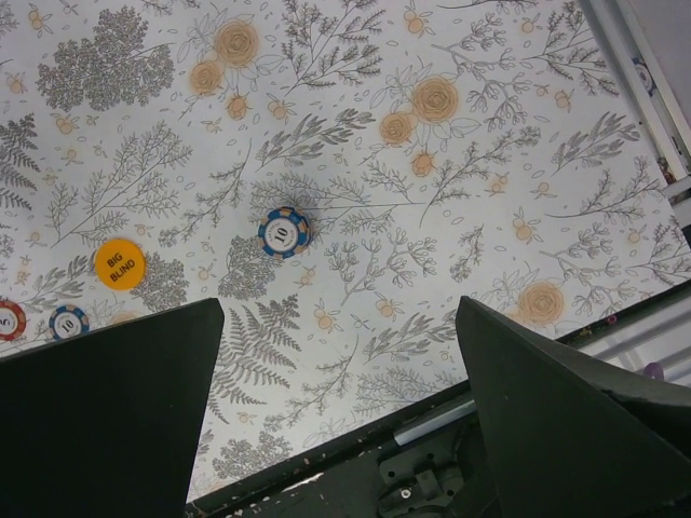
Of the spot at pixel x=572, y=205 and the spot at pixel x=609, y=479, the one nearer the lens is the spot at pixel x=609, y=479.
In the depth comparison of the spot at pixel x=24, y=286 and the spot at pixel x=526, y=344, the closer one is the spot at pixel x=526, y=344.
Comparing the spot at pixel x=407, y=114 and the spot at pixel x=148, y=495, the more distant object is the spot at pixel x=407, y=114.
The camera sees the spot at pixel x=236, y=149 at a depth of 38.2 cm.
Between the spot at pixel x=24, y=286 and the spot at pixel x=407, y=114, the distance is 40.2 cm.
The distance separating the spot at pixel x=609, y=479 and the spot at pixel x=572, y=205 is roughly 34.4 cm.
